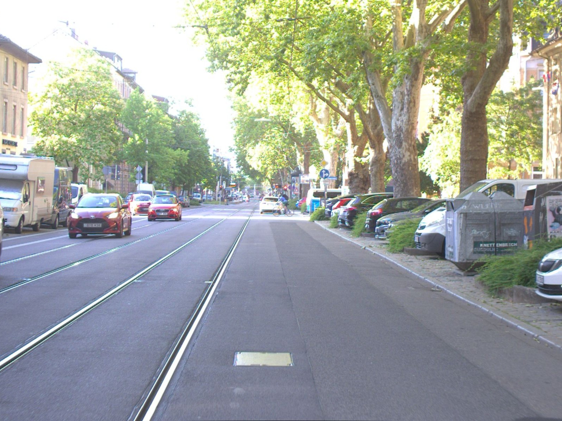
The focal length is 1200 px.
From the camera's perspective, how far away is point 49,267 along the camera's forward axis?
75.6 ft

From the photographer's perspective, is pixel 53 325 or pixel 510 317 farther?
pixel 510 317

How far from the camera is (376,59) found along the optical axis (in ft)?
157

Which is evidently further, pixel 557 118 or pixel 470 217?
pixel 557 118

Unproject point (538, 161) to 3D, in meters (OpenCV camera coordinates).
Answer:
(16.27, -3.07, 76.14)

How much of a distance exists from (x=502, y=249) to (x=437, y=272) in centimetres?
147

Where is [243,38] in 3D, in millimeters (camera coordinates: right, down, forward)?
(-1822, -8274, 58111)

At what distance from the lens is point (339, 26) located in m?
53.1

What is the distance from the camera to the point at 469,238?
2333 centimetres

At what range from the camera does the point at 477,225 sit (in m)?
23.3

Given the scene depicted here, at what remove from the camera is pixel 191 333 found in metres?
12.9

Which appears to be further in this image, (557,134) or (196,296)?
(557,134)

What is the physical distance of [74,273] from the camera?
837 inches

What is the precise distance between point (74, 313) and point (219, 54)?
45.0 meters

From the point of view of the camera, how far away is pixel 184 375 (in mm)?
9935

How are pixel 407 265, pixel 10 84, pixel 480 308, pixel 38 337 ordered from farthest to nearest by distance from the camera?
1. pixel 10 84
2. pixel 407 265
3. pixel 480 308
4. pixel 38 337

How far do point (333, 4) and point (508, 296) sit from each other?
38.0 meters

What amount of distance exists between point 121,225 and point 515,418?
1251 inches

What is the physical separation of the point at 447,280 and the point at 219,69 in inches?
1501

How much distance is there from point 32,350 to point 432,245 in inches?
722

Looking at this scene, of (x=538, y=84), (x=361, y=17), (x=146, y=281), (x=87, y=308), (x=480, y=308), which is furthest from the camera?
(x=538, y=84)

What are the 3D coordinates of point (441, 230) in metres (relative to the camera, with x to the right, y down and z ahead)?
(3.80, 0.47, 28.52)

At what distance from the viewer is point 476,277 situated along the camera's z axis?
22908mm
